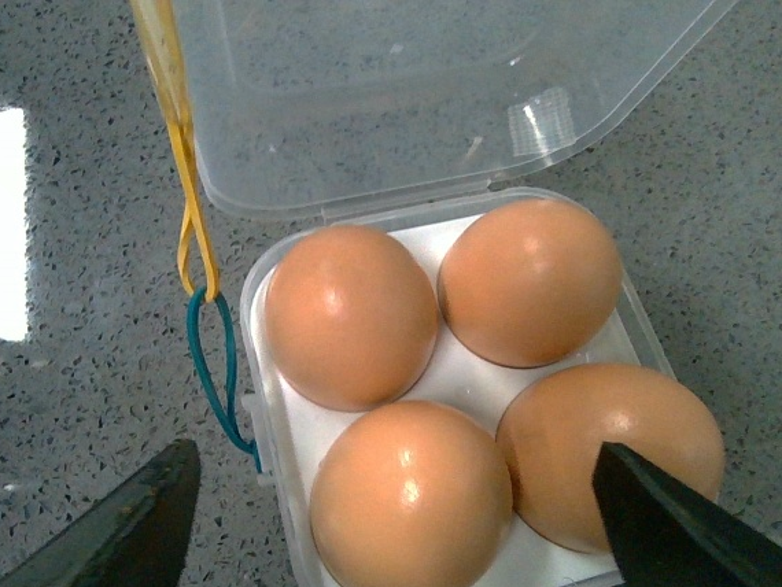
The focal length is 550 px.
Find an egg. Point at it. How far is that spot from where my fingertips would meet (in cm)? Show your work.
Where the fingertips would meet: at (386, 458), depth ~ 10.0 cm
Egg: at (412, 487), depth ~ 10.2 cm
Ahead = object depth - fingertip depth = 10.2 - 10.0 = 0.2 cm
Right of the fingertips ~ 0.5 cm
Down from the fingertips ~ 0.6 cm
Total distance = sqrt(ahead**2 + right**2 + down**2) = sqrt(0.2**2 + 0.5**2 + 0.6**2) = 0.8 cm
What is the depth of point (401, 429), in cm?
10.9
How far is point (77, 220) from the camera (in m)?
0.177
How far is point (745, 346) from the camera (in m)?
0.178
